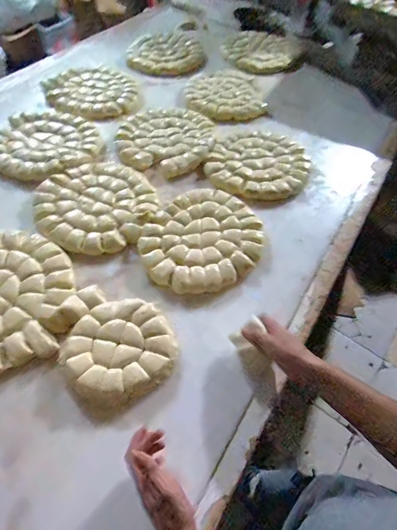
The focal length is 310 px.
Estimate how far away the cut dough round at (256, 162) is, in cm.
82.6
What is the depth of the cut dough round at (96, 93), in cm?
98.6
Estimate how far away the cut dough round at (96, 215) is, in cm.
71.4
